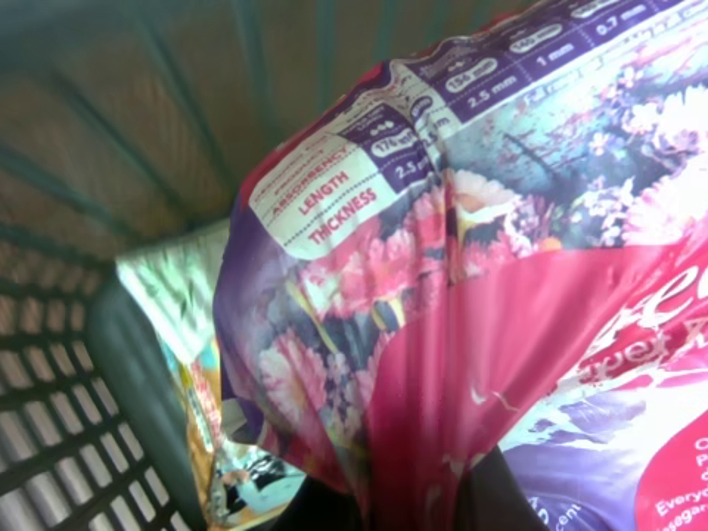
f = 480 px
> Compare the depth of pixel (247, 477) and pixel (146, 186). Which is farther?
Pixel (247, 477).
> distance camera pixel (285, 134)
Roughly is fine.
31 centimeters.
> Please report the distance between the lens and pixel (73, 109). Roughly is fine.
20 centimeters.
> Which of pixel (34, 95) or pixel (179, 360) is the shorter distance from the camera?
Pixel (34, 95).
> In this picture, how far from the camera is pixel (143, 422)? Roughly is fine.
36 centimeters.
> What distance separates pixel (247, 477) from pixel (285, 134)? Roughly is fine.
23 centimeters.
